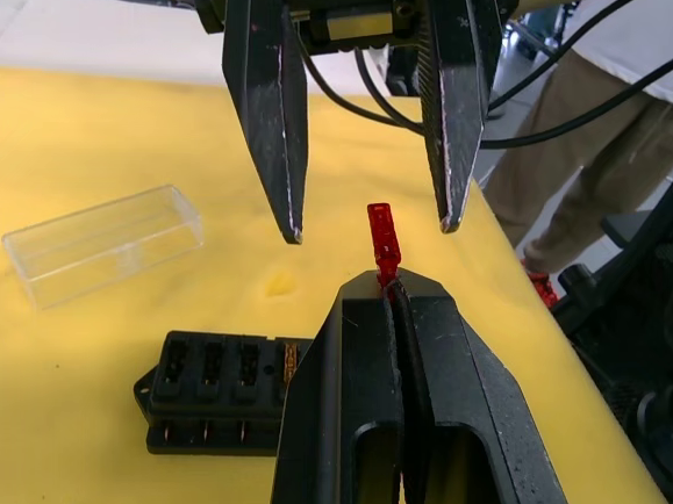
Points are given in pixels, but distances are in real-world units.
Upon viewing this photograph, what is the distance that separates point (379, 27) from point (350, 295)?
0.080 m

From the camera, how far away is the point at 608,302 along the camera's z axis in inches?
18.46

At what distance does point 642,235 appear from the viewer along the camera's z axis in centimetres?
45.4

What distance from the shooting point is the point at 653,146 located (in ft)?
2.956

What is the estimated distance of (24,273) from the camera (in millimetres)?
228

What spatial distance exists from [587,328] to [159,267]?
1.420ft

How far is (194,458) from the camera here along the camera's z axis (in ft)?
0.596

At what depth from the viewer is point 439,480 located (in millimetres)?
62

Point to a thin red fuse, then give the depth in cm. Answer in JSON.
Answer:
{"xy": [384, 240], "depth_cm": 8.4}

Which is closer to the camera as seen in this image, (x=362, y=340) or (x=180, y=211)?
(x=362, y=340)

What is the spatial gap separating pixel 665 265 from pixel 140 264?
1.516 ft

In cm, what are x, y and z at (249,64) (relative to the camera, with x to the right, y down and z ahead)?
(-1.8, -3.9, 9.4)

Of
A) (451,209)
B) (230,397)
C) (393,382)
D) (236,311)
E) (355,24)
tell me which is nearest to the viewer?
(393,382)

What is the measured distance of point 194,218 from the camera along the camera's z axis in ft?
0.889

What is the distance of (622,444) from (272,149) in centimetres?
24.0

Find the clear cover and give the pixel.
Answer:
(101, 243)

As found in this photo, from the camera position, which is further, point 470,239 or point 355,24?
point 470,239

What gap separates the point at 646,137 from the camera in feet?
2.946

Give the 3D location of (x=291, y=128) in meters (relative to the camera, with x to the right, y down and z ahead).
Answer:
(-0.010, -0.026, 0.096)
